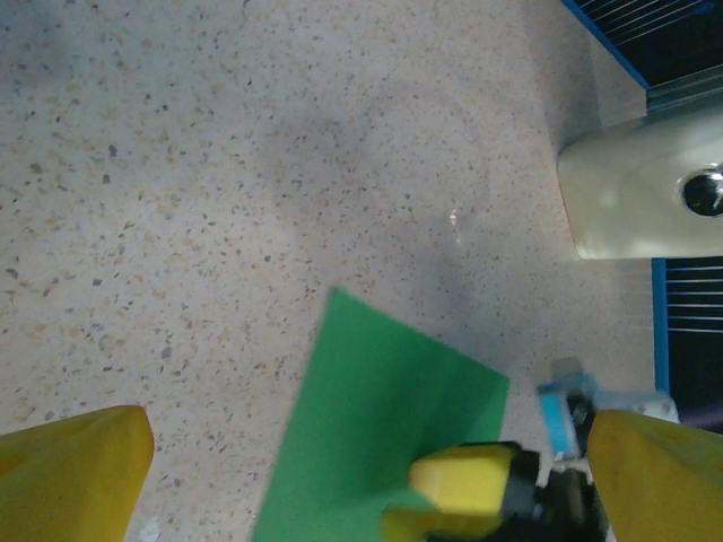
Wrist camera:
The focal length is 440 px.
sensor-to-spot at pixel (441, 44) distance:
12 inches
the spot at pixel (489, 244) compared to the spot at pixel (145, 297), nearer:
the spot at pixel (145, 297)
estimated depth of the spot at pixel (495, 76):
14 inches
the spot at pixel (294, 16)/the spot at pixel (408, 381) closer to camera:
the spot at pixel (294, 16)
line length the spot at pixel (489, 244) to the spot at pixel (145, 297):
10 inches
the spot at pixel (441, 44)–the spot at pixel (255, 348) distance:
10 inches
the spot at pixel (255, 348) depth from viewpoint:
8 inches
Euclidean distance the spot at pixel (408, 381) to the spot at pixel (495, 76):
10 inches
